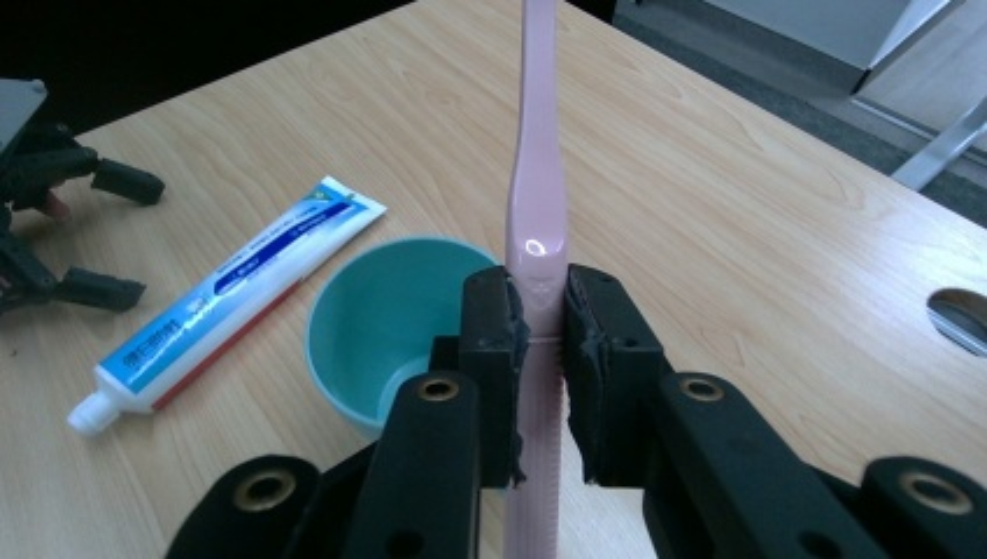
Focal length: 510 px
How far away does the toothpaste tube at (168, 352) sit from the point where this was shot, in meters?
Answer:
0.271 m.
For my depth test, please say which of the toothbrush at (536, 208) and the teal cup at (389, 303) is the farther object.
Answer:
The teal cup.
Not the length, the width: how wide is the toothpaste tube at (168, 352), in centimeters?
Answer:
3.7 cm.
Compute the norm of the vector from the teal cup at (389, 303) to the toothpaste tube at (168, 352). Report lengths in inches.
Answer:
5.1 in.
